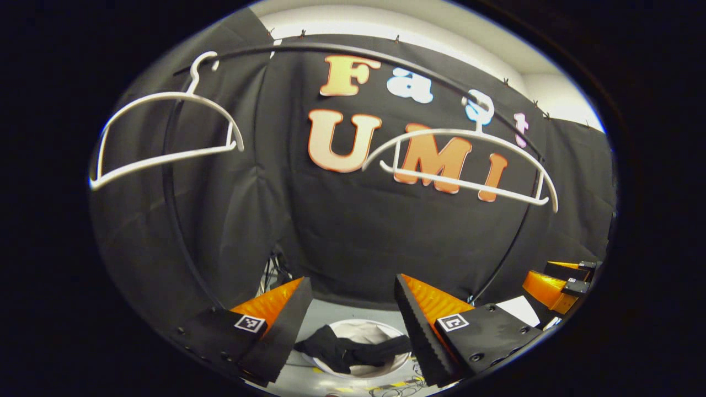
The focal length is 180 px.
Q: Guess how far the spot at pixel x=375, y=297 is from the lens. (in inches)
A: The depth is 44.3 inches.
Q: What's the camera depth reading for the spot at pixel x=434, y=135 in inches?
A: Estimated at 26.8 inches.
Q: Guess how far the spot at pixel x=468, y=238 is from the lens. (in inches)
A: I'd estimate 30.5 inches.
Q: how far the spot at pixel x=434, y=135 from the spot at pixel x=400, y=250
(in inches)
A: Looks like 27.3 inches.
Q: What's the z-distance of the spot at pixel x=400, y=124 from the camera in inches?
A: About 28.9 inches from the camera.
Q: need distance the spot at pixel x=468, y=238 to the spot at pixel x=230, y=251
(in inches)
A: Looks like 48.7 inches.
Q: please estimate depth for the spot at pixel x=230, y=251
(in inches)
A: The spot at pixel x=230, y=251 sits about 27.8 inches away.
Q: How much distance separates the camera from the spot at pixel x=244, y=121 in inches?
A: Estimated at 24.8 inches.
